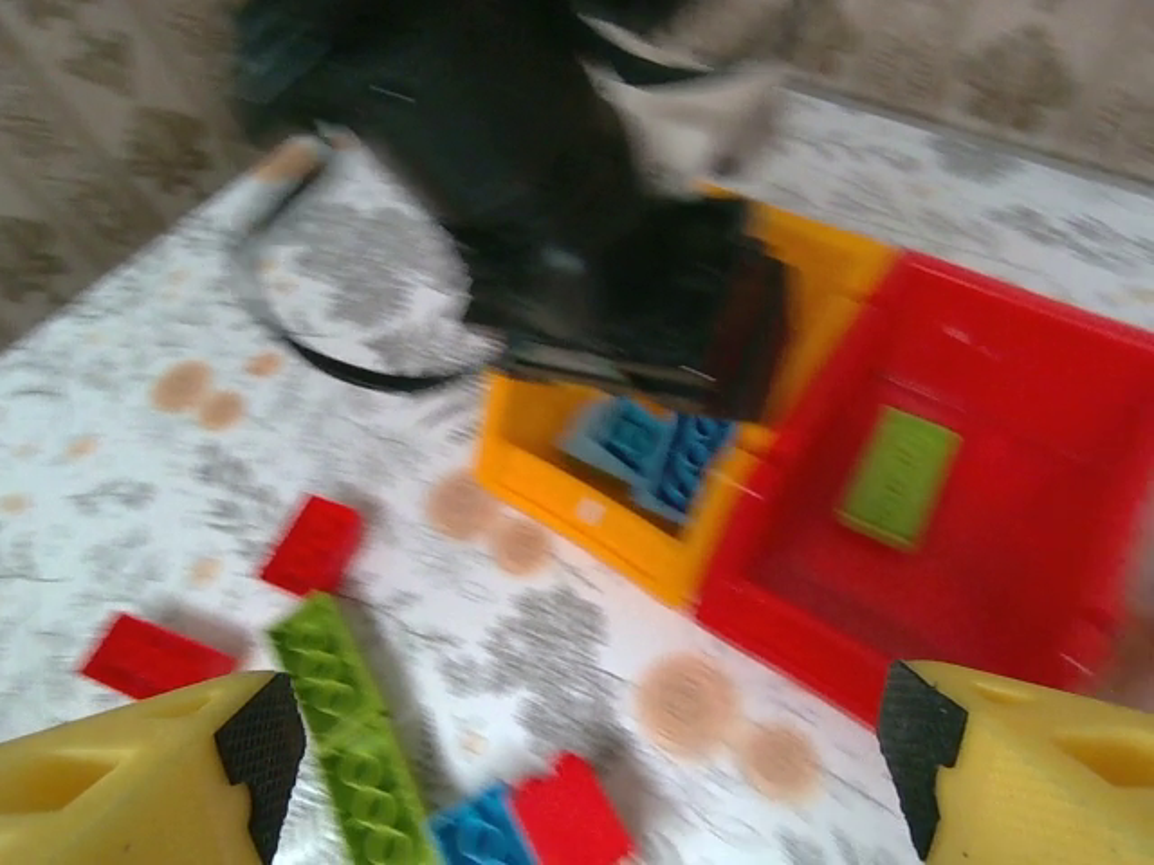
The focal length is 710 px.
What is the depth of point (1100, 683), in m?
0.28
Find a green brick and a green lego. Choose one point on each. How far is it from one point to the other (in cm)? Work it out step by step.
Green brick: pixel (904, 469), depth ≈ 32.2 cm
Green lego: pixel (370, 783), depth ≈ 27.7 cm
Gap in the image plane ≈ 26.2 cm
Depth gap = 32.2 − 27.7 = 4.5 cm
Straight-line distance = √(gap in the image plane² + depth gap²) = √(26.2² + 4.5²) = 26.6 cm
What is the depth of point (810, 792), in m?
0.27
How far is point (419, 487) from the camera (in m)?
0.37
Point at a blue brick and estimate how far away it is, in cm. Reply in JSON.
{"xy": [478, 833], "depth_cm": 26.2}
